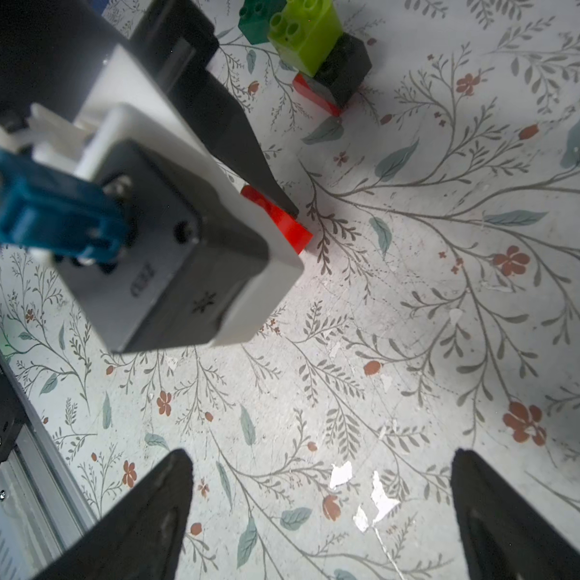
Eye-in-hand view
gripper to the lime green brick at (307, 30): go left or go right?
Left
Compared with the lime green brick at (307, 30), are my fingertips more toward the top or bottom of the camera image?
Bottom
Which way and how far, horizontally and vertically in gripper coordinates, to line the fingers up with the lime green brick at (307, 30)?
Left by 0.012 m, up by 0.127 m
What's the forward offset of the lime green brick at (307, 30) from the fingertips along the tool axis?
0.166 m
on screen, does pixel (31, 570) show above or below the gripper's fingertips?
Below
